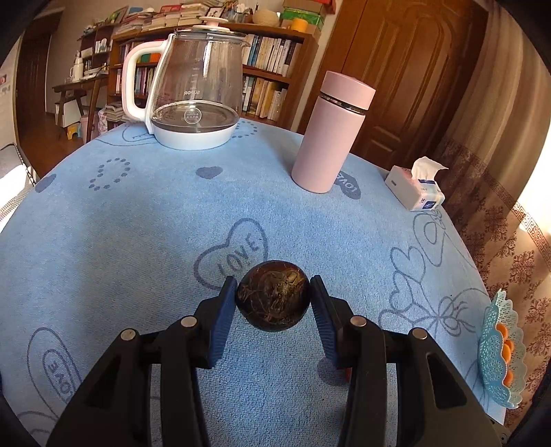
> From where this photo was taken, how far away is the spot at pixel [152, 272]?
It's 0.144 m away.
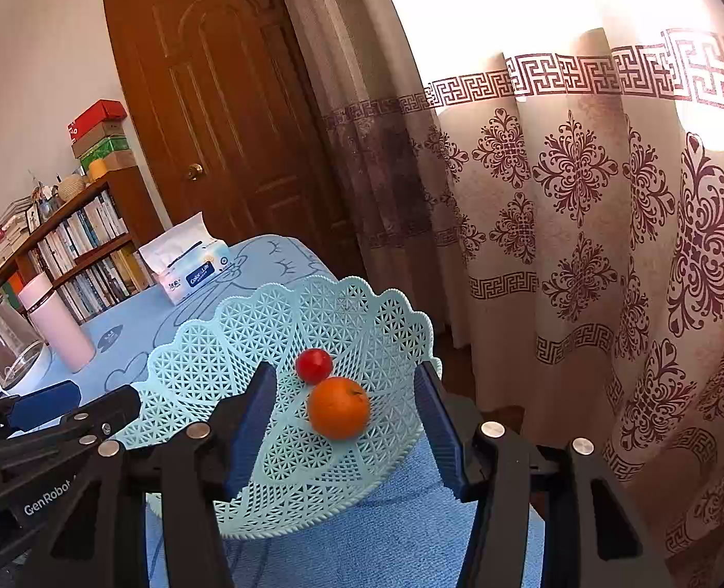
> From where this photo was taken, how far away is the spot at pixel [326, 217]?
It's 1.319 m away.
